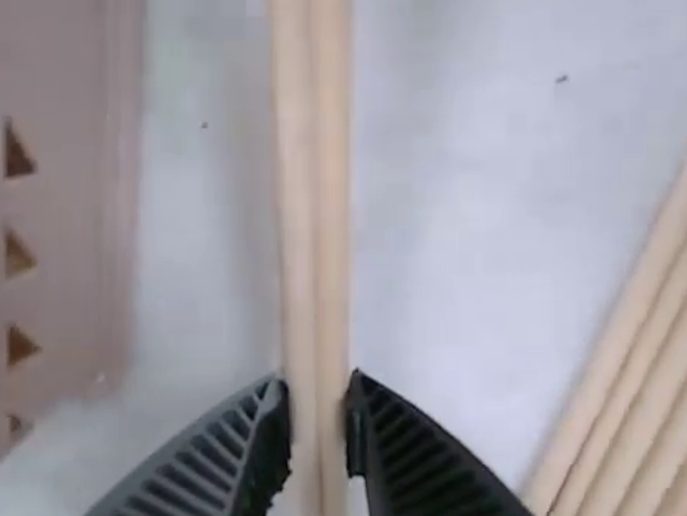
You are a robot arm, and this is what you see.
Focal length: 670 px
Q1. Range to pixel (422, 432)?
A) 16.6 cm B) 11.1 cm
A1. B

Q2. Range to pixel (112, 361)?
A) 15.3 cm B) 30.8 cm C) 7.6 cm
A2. A

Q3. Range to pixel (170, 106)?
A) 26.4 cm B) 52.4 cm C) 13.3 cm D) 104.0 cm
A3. C

